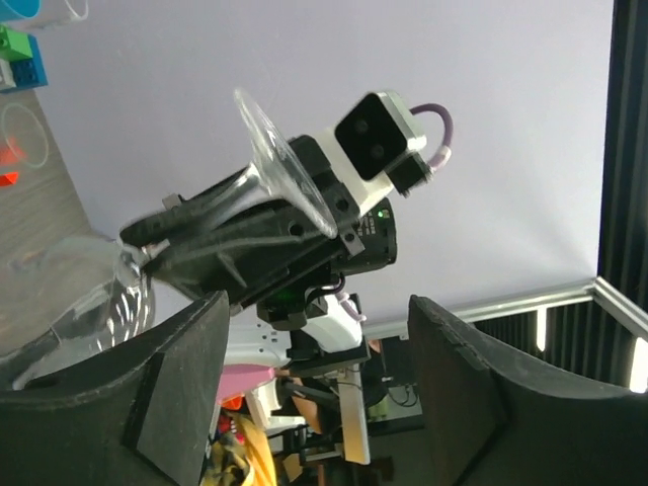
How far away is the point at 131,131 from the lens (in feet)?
2.40

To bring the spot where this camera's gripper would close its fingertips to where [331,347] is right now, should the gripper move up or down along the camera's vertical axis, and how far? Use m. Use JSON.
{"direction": "down", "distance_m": 0.114}

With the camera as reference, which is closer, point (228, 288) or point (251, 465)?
point (228, 288)

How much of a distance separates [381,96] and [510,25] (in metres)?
0.57

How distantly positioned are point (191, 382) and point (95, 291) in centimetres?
8.7

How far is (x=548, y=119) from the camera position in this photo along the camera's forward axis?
0.76 metres

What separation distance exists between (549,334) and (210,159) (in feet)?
12.44

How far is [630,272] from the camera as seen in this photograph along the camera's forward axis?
7.997ft

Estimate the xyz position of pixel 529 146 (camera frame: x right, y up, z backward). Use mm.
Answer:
(366, 173, -778)

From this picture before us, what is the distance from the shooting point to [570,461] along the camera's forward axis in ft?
0.18

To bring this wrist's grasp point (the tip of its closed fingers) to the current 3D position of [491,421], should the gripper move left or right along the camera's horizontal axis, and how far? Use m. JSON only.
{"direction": "right", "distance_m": 0.032}

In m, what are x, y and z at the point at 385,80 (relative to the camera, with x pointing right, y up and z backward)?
(0.101, 0.269, -0.722)

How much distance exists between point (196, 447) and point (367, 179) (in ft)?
0.66

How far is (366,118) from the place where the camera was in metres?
0.27

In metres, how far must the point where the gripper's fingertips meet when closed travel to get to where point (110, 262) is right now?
0.09

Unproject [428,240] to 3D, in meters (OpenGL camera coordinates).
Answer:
(0.202, 0.005, -0.845)

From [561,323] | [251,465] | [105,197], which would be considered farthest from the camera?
[561,323]

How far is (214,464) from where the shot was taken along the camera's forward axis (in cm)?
124.9

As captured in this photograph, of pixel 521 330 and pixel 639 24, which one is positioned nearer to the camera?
pixel 639 24

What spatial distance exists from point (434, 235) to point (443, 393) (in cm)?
76.4

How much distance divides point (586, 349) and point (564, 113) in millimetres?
3100

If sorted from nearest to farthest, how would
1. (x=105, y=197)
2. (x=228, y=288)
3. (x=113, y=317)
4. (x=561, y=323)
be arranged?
(x=113, y=317) → (x=228, y=288) → (x=105, y=197) → (x=561, y=323)

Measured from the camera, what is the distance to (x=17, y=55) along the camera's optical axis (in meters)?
0.56

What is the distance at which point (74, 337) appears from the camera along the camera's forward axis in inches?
6.67

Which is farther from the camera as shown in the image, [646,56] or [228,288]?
[646,56]

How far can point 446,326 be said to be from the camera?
0.10 metres

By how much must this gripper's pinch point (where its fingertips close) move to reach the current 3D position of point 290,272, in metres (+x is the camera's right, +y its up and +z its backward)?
(-0.017, 0.001, -0.116)
